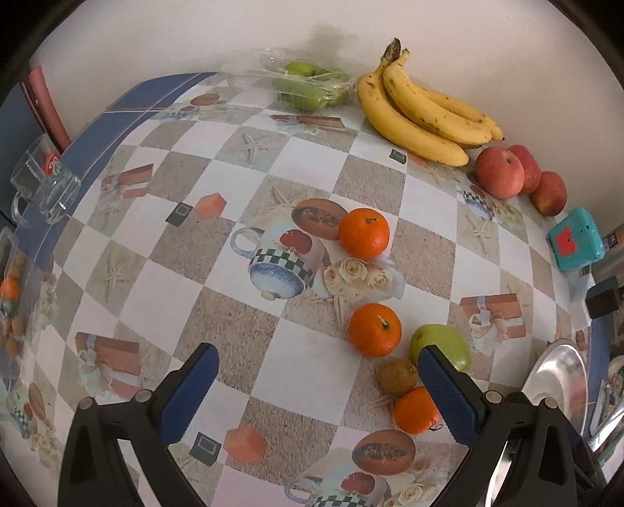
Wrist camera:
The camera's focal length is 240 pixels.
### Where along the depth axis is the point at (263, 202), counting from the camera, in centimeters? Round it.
around 21 centimeters

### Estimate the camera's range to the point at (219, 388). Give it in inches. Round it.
around 6 inches

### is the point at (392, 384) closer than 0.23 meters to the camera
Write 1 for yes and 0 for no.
1

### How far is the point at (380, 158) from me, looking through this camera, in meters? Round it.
around 0.24 meters

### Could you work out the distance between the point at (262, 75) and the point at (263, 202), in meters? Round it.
around 0.18 meters

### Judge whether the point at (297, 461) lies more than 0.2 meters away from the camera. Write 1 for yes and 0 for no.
0

